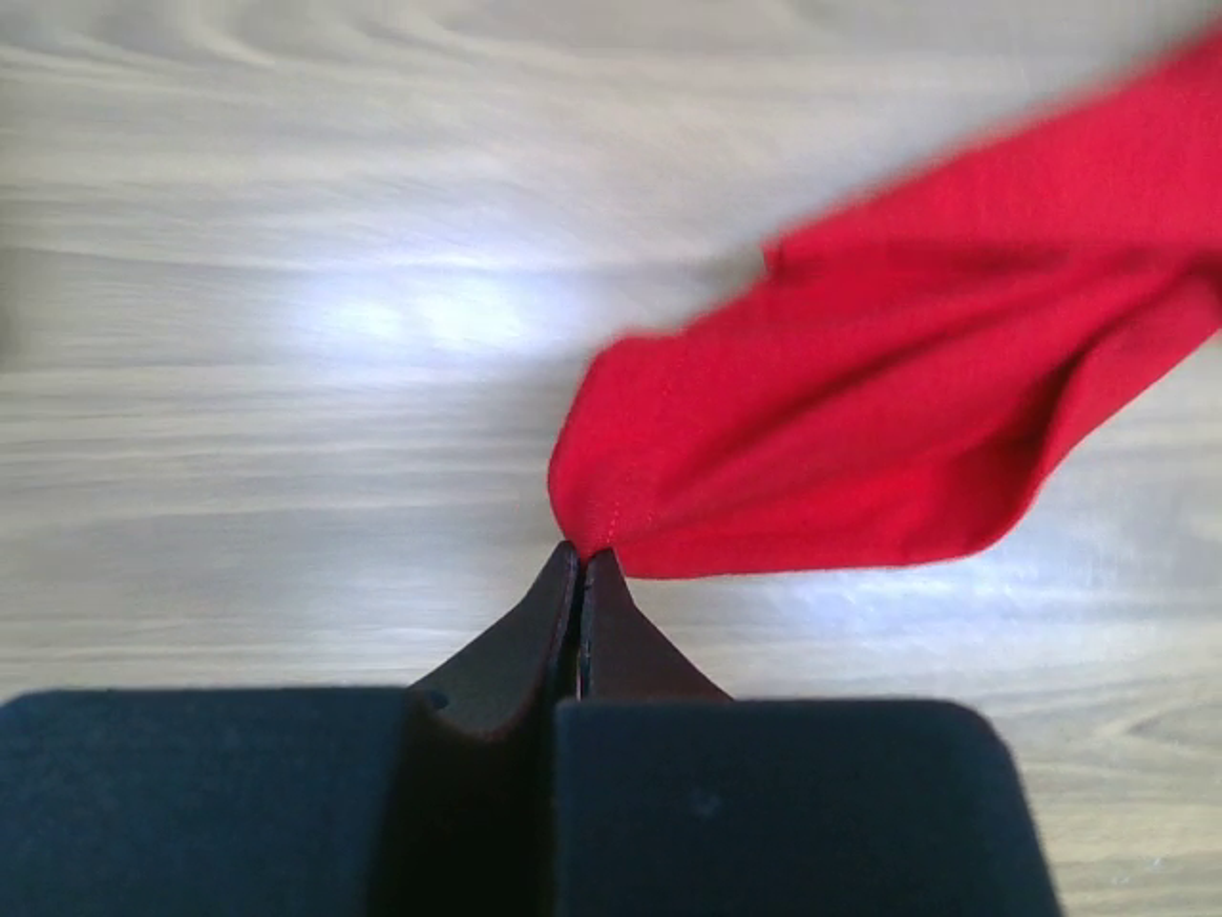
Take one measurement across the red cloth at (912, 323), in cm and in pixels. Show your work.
True size ~ 10.2 cm
Endpoints: (856, 204), (1009, 526)
Size in pixels = sqrt((1009 - 856)**2 + (526 - 204)**2) = 357 px
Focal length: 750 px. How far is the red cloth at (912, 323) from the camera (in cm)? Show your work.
Distance from the camera = focal length * true size / size in pixels = 750 * 10.2 / 357 = 21.4 cm
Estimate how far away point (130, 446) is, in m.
0.211
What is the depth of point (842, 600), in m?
0.226
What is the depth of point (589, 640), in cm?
9.5
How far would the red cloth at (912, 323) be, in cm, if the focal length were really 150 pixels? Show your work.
Distance from the camera = focal length * true size / size in pixels = 150 * 10.2 / 357 = 4.3 cm
